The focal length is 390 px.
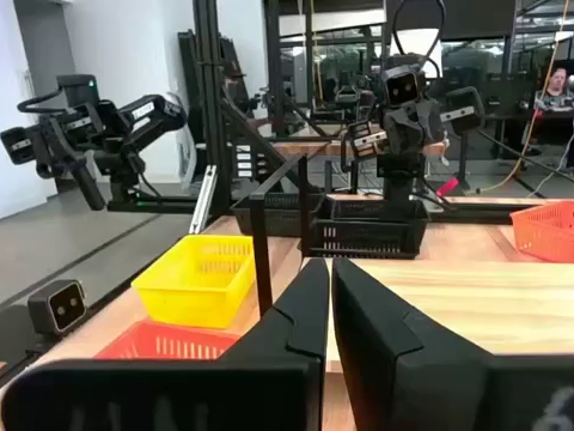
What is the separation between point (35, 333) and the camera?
454 mm

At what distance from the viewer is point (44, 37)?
3665mm

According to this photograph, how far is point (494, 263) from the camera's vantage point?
0.52 m

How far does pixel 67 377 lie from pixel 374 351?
4.8 cm

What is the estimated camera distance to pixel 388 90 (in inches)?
21.42

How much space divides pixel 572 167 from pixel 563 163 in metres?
0.08

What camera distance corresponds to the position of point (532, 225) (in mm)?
572

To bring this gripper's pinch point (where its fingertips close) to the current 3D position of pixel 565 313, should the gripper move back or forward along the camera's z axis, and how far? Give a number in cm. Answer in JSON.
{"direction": "forward", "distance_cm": 29.4}

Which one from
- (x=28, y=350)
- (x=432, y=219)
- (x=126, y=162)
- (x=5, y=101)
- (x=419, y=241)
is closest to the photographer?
(x=28, y=350)

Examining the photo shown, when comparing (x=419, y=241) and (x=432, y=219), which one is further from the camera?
(x=432, y=219)

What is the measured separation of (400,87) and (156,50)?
375.5 centimetres

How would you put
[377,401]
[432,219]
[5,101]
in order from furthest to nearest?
[5,101] → [432,219] → [377,401]

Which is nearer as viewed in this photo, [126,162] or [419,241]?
[419,241]

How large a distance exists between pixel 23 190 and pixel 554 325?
410.6 centimetres

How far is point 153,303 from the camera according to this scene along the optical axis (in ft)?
1.41

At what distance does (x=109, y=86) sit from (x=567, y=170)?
436.6 centimetres

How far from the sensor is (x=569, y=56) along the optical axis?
3440mm

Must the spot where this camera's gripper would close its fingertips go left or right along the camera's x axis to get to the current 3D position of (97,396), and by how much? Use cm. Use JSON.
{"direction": "left", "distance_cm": 3.1}

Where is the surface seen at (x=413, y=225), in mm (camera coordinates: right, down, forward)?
(197, 16, 599)

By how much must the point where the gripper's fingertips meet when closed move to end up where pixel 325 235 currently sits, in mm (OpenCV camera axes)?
(49, 13, 518)

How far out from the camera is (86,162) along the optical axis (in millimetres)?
847

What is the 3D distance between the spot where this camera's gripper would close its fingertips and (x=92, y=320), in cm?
43.9

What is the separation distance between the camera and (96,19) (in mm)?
3704

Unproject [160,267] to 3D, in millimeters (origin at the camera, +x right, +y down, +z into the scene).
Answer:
(-153, 63, 479)

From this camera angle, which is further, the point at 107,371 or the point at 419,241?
the point at 419,241

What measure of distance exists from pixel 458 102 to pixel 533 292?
0.27m

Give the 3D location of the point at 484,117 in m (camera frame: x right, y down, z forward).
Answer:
(0.272, -0.134, 0.522)
